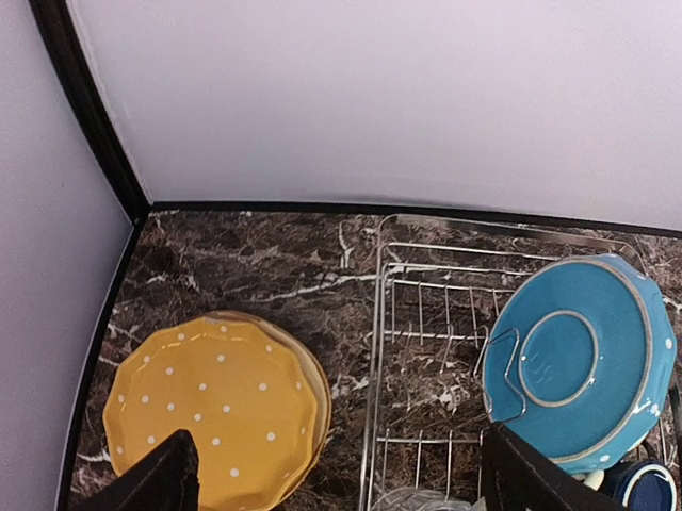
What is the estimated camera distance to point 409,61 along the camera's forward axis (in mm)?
341

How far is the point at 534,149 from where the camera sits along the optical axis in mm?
417

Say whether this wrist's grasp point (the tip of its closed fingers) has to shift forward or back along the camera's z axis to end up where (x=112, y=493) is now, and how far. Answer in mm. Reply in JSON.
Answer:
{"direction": "back", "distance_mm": 36}

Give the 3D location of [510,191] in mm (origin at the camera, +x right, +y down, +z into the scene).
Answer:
(258, -95, 479)

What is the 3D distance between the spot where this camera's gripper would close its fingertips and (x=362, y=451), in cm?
25.9

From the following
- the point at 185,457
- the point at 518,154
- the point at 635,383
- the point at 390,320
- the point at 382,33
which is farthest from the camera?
the point at 518,154

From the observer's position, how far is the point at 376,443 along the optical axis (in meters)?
0.318

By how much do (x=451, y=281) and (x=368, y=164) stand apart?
0.595ft

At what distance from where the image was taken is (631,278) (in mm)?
211

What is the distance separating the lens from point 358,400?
1.131 feet

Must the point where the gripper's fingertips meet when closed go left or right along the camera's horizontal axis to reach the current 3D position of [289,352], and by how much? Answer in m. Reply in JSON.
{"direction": "left", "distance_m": 0.042}

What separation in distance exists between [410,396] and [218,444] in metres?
0.191

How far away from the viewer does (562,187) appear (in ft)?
1.527

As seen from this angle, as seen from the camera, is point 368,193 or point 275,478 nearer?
point 275,478

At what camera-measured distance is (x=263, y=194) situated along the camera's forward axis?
512 mm

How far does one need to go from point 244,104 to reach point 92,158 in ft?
0.745

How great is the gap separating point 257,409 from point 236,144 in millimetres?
316

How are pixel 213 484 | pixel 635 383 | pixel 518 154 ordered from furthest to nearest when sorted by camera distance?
1. pixel 518 154
2. pixel 213 484
3. pixel 635 383

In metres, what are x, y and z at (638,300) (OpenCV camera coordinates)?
(0.220, 0.032, 0.197)

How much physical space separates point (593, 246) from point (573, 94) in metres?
0.241

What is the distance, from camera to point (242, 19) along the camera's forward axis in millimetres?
307

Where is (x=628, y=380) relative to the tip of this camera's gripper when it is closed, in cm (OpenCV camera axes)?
(20.2, 3.2, 9.3)

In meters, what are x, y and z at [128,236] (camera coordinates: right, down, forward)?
(-0.318, -0.031, 0.511)

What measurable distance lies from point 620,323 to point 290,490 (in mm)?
289

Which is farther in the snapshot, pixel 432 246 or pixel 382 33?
pixel 432 246

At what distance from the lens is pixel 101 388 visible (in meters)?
0.339

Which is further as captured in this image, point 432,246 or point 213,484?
point 432,246
